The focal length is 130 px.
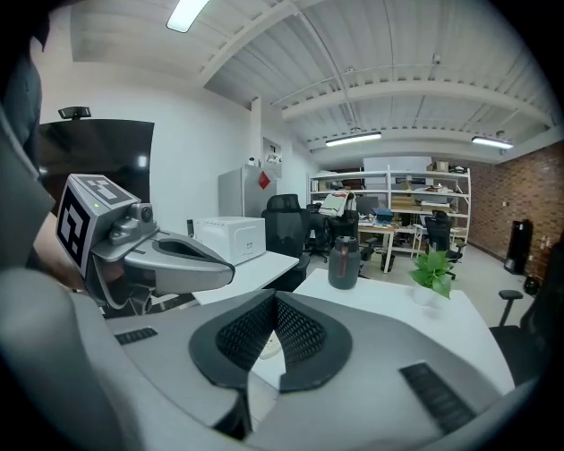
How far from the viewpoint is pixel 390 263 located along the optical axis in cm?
192.2

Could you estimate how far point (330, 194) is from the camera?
161.7 centimetres

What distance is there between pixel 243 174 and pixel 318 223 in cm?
162.2

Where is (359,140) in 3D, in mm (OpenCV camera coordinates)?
(1622, -1765, 2315)

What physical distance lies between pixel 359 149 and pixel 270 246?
3.604 metres

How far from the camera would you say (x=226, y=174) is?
139.7 cm

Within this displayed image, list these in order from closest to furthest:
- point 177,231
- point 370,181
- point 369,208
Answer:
point 177,231
point 369,208
point 370,181

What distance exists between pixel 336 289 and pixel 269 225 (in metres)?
0.954

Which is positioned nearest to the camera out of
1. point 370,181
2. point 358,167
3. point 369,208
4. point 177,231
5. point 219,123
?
point 177,231

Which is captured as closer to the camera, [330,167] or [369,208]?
[369,208]

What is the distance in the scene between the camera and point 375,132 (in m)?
2.016

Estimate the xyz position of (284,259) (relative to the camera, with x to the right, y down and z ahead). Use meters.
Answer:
(0.015, 0.221, 0.853)

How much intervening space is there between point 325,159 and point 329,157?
15.8 centimetres

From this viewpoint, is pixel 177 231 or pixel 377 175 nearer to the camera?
pixel 177 231

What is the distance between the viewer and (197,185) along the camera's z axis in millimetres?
1331

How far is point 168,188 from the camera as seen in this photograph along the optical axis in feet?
3.548

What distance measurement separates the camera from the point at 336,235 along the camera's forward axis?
1743 mm

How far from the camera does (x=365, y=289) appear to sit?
51.8 centimetres

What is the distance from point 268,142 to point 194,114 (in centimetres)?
112.5

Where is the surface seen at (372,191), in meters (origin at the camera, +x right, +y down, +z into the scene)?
(2.068, -0.753, 2.707)

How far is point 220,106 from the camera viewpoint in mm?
1368

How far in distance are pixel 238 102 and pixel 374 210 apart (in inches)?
118.55
